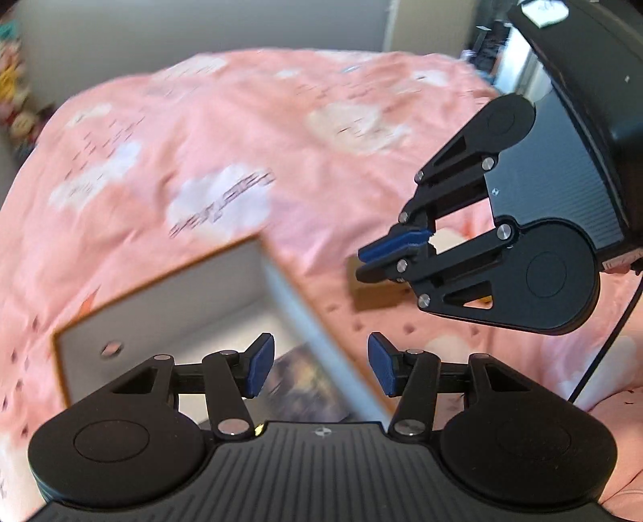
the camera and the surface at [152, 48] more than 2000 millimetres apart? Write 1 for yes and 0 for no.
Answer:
0
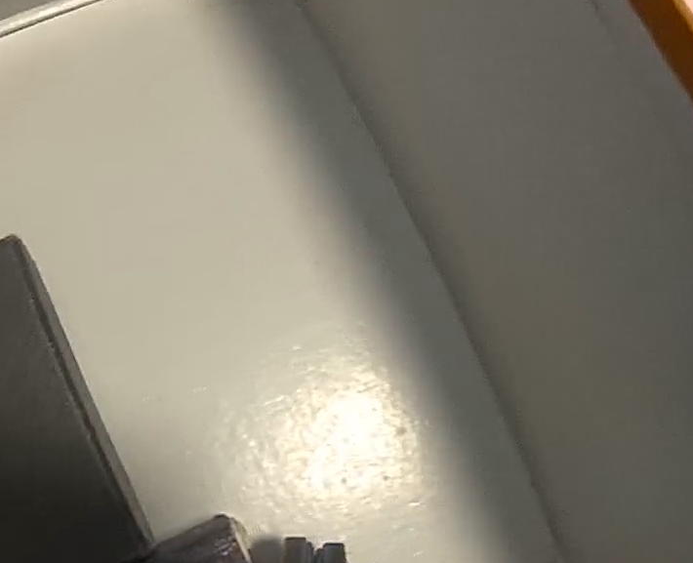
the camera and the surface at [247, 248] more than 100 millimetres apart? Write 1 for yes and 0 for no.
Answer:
1
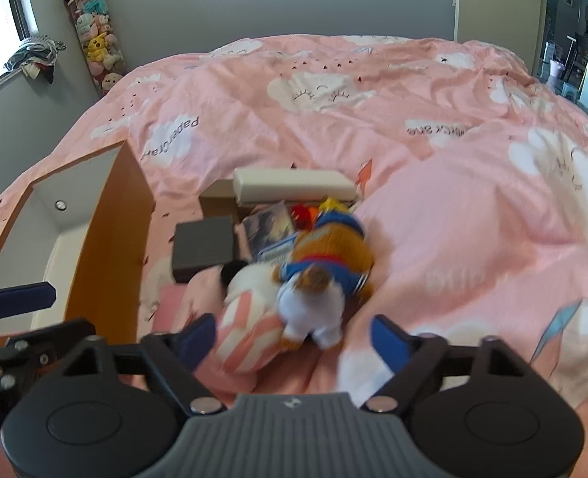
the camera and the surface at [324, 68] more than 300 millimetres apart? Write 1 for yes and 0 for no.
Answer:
1
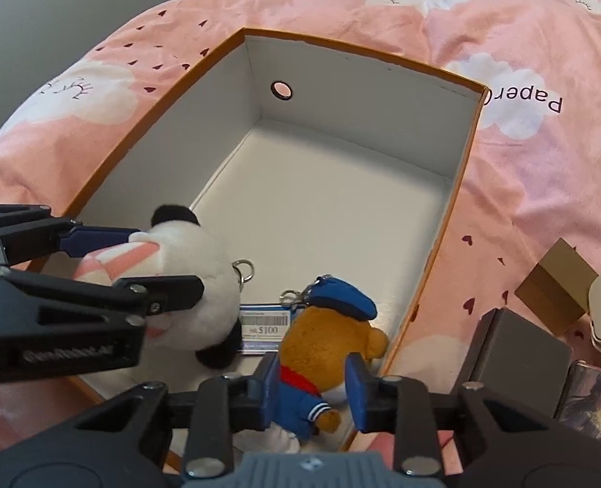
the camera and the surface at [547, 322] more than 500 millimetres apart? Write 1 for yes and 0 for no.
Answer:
0
